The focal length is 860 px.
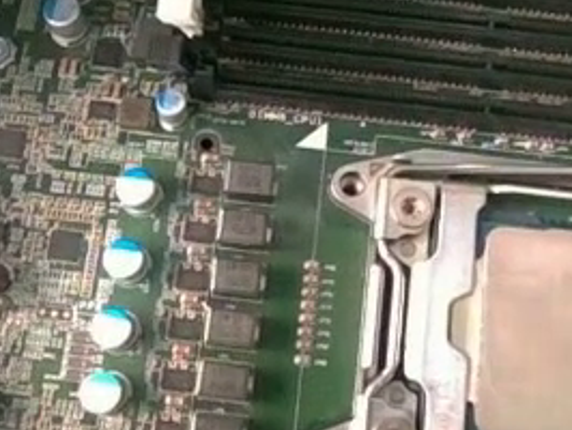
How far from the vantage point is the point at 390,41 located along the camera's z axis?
0.626 ft

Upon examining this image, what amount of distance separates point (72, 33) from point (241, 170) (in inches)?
1.97

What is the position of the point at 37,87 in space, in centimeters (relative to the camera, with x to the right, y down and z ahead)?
(-5.5, -2.8, 18.8)

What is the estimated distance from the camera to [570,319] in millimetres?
170

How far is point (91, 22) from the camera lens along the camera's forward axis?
0.628 feet

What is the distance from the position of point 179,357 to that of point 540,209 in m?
0.082

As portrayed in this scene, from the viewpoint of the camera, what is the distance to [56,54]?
19.0 centimetres

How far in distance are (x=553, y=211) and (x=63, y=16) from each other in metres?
0.113

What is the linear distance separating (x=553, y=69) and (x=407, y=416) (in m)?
0.082

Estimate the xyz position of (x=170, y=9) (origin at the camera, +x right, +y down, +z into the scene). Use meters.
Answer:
(-0.023, -0.042, 0.172)

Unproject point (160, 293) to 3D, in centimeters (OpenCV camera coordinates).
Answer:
(-2.6, 1.6, 17.8)

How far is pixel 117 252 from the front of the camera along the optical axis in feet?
0.561

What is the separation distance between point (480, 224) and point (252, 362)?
0.055 metres

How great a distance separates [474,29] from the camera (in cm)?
19.0

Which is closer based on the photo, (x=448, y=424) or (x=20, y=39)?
(x=448, y=424)

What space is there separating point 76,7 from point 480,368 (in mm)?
113

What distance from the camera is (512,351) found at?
0.169 meters

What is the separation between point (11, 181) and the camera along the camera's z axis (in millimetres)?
183

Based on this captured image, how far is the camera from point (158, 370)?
6.87 inches
